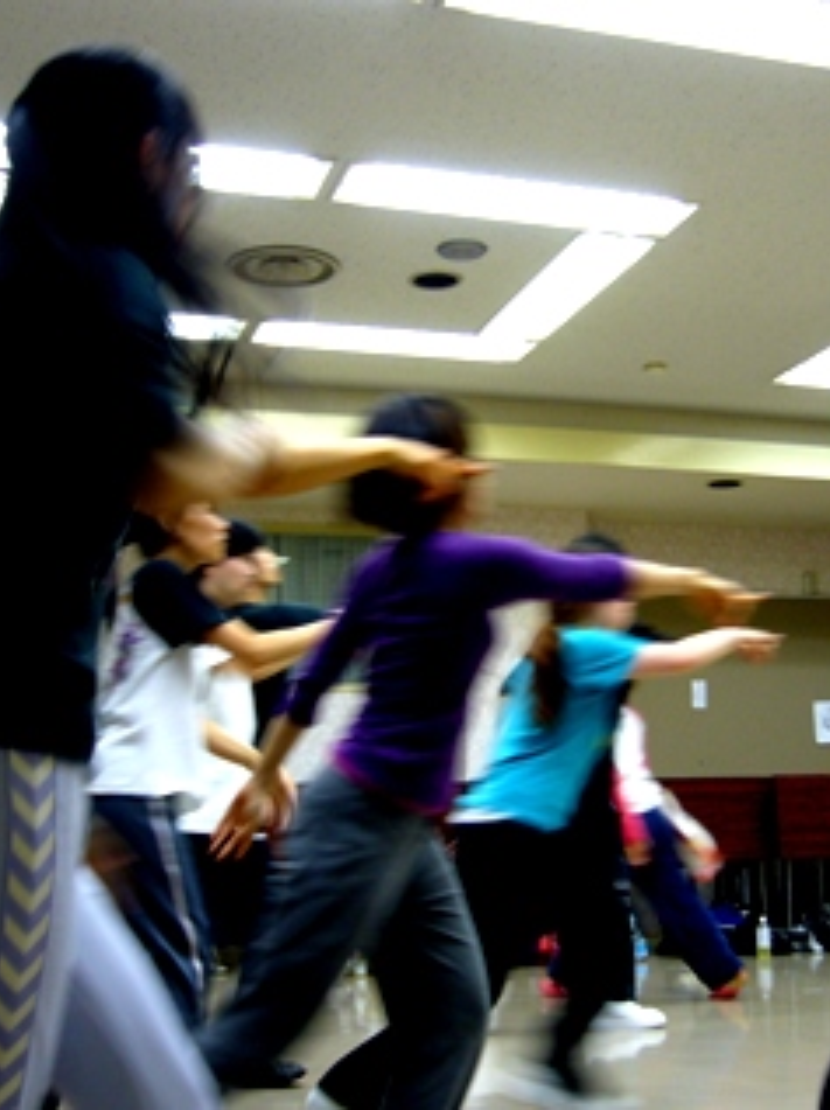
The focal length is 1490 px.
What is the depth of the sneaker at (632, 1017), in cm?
501.1
